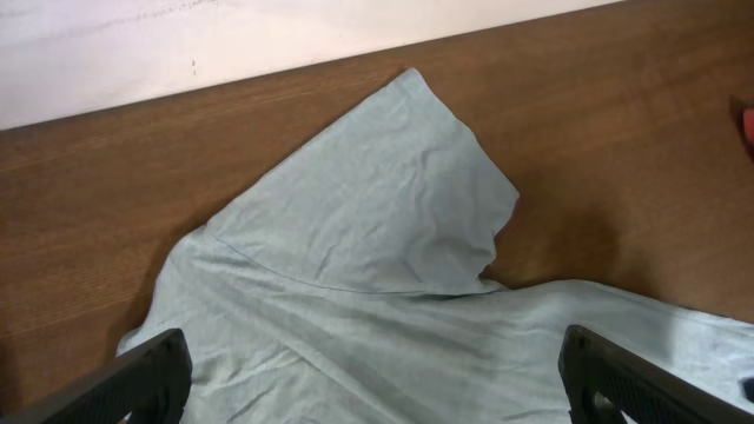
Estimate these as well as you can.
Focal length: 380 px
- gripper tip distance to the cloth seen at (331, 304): 218 millimetres
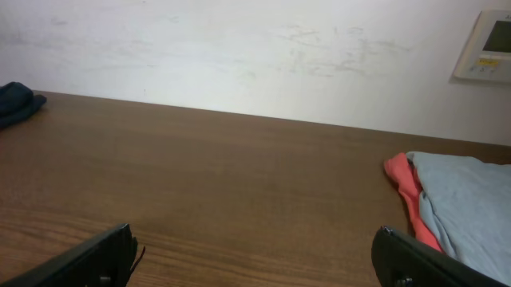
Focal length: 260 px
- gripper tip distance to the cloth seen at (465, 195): 395 millimetres
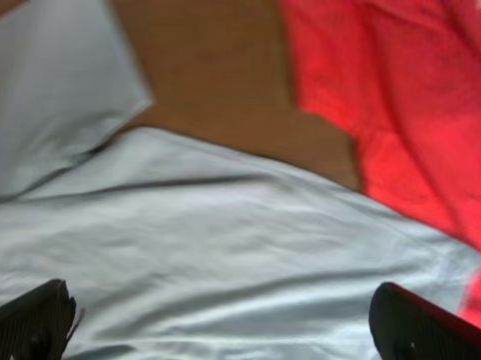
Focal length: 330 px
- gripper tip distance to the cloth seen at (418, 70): 291 millimetres
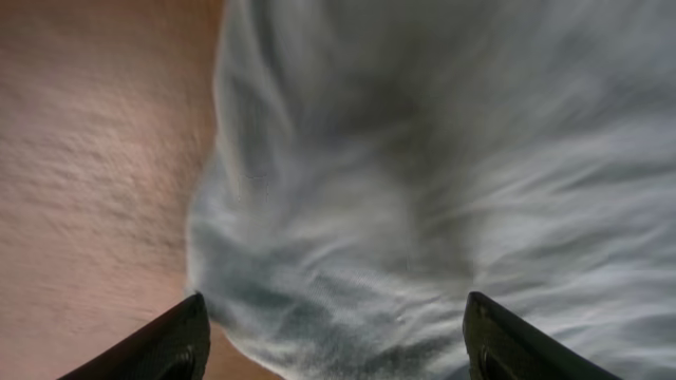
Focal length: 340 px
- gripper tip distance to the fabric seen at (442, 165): 50 millimetres
